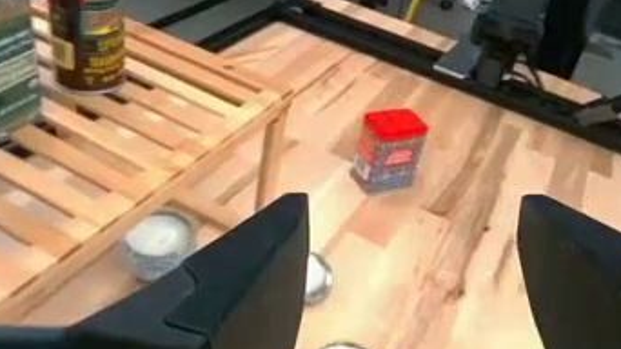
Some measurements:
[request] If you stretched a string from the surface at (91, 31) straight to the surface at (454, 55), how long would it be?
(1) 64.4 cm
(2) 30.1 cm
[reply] 1
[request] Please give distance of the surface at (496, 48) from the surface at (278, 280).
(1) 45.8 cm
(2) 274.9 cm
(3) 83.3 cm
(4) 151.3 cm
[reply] 3
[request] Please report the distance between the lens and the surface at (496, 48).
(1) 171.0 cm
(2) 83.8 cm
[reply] 2
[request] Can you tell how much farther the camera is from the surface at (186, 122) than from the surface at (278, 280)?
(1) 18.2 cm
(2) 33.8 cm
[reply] 2
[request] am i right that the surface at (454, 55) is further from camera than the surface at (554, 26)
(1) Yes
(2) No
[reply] 2
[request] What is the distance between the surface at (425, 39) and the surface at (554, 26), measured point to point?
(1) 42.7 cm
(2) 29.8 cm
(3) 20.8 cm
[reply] 2
